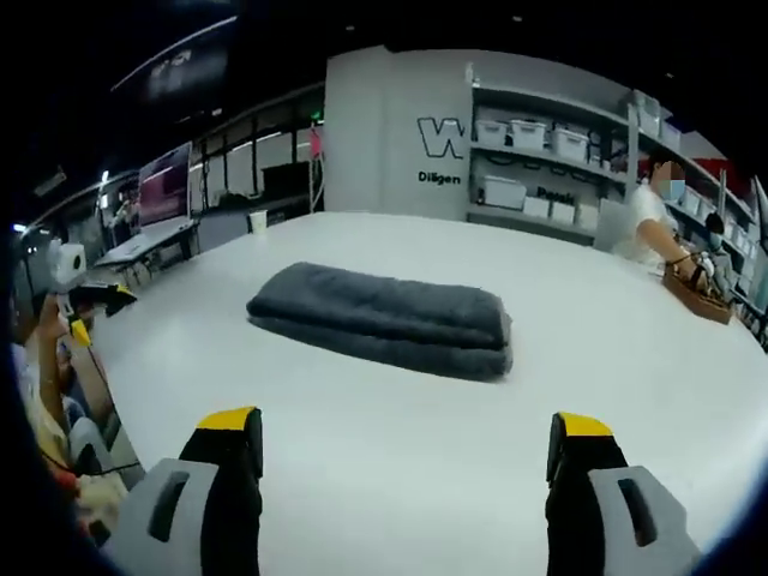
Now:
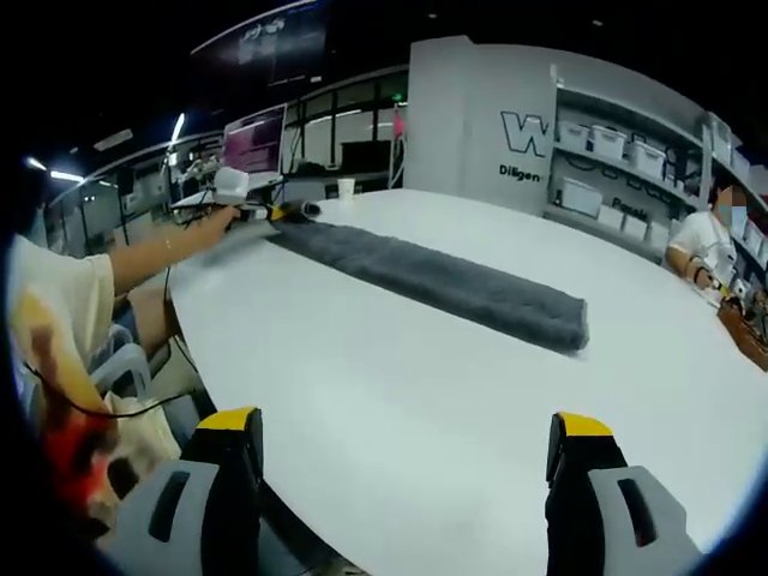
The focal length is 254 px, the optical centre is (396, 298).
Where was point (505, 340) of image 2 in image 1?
[417, 379]
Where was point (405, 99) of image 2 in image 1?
[322, 116]
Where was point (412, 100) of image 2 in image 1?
[328, 117]
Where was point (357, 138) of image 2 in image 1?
[276, 162]
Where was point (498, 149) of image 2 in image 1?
[416, 156]
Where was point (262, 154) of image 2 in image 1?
[172, 201]
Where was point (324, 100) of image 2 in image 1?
[244, 126]
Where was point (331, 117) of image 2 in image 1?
[252, 142]
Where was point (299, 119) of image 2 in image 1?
[222, 147]
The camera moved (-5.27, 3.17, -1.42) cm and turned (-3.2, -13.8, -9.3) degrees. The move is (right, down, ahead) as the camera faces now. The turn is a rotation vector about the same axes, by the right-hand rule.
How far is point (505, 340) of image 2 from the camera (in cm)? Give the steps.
Match in image 1: (417, 379)
Lens distortion: too large to triangulate
Depth by eye ≈ 26.9 cm
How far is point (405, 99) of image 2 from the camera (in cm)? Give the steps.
Match in image 1: (322, 116)
Lens distortion: too large to triangulate
Depth by eye ≈ 279.2 cm
